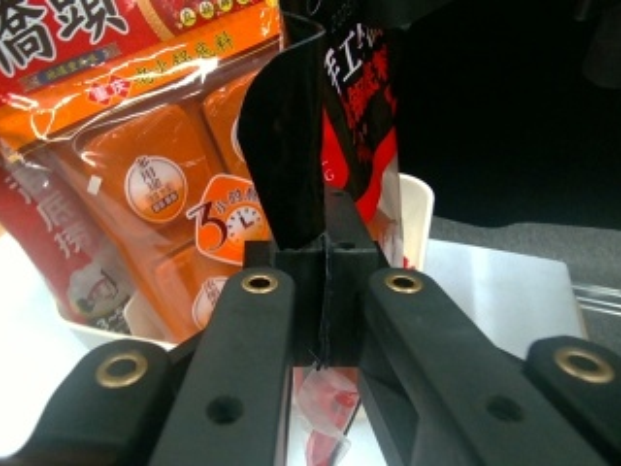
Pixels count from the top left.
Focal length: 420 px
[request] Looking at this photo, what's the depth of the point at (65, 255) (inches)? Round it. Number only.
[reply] 9
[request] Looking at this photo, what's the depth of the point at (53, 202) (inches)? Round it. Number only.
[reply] 8
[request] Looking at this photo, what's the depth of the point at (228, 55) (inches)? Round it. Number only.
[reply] 9
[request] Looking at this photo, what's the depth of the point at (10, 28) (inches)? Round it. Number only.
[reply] 7
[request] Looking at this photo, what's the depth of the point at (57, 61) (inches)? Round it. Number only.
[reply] 7
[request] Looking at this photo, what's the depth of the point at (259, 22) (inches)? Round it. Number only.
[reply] 9
